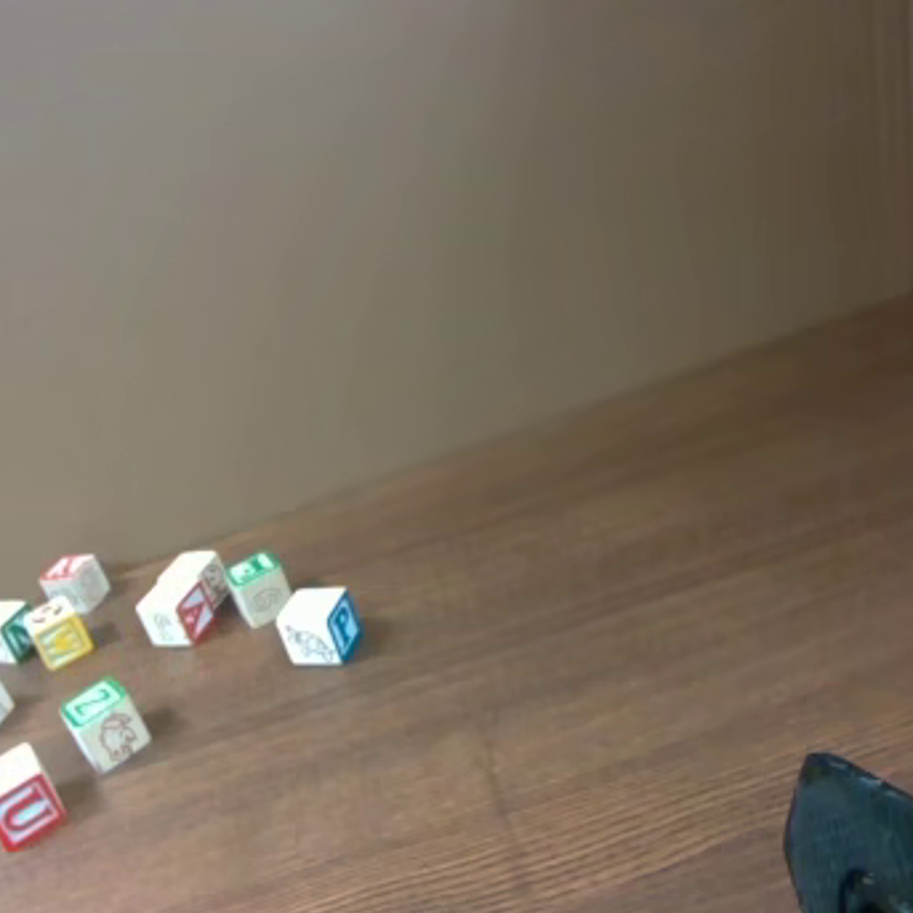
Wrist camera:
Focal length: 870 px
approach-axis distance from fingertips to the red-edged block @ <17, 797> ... 22.6 cm.
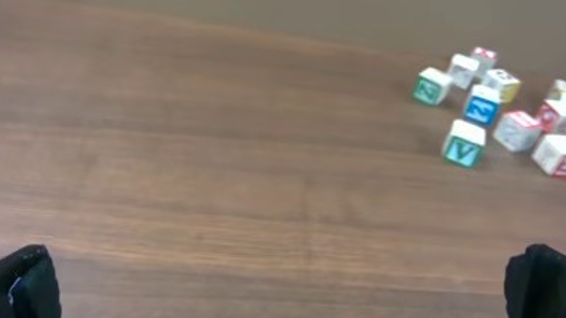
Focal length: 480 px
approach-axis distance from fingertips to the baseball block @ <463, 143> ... 31.3 cm.
